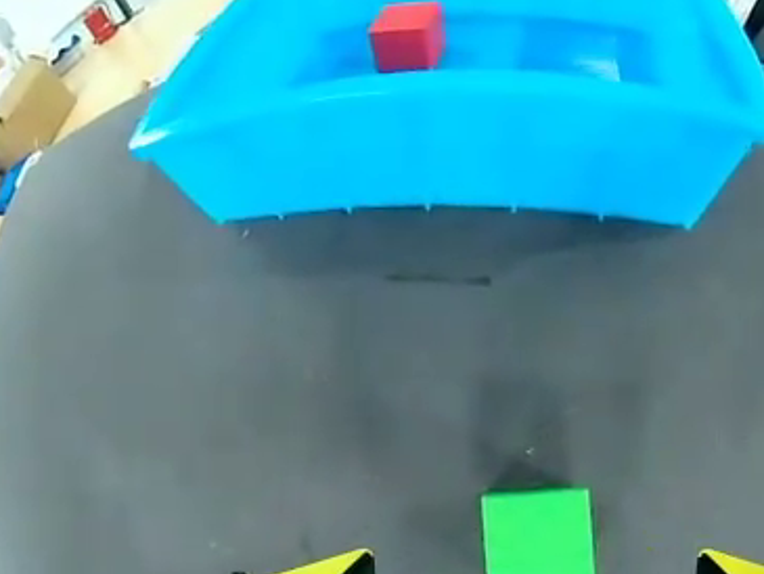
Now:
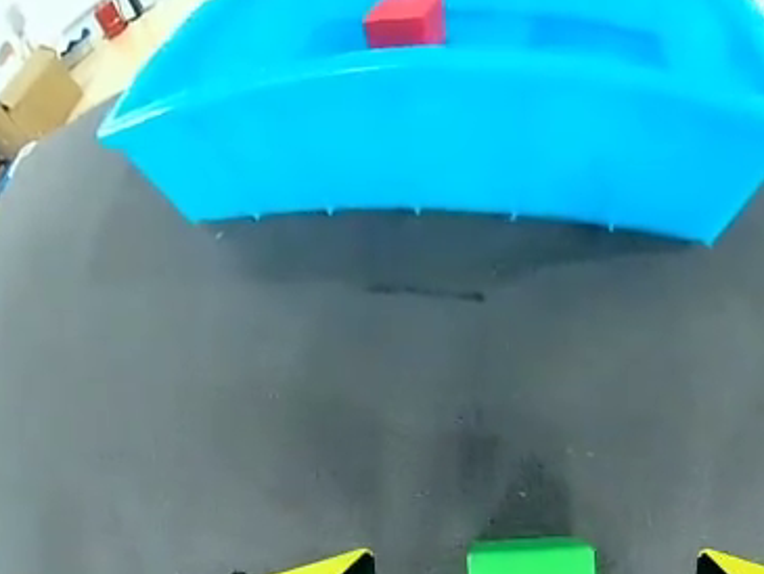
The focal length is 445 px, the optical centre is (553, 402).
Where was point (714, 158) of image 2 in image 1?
[689, 155]
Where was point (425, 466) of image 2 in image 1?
[442, 431]
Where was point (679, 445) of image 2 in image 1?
[665, 408]
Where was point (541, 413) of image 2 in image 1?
[542, 383]
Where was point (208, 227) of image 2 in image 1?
[233, 226]
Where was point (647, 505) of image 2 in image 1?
[638, 462]
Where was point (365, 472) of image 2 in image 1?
[389, 439]
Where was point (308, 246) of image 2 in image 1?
[329, 241]
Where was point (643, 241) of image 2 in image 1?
[631, 229]
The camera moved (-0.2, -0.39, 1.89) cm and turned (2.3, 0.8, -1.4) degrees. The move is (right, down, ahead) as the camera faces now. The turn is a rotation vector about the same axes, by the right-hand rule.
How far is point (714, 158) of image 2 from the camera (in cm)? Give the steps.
Match in image 1: (689, 155)
Lens distortion: too large to triangulate
Depth by eye ~ 10.4 cm
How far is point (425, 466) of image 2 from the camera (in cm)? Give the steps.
Match in image 1: (442, 431)
Lens distortion: small
With the camera's turn undone = (442, 431) rotated by (-2.3, -0.8, 1.4) degrees = (434, 446)
Disparity in y = 446 - 466 = -20 px
Pixels from centre = 446 - 402 = 44 px
Depth = (focal length * move down - pixels from centre * move ahead) / disparity = (445 * (-0.39) - 44 * 1.89) / (-20) = (-173.55 - 83.16) / (-20) = -256.71 / (-20) = 12.8 cm
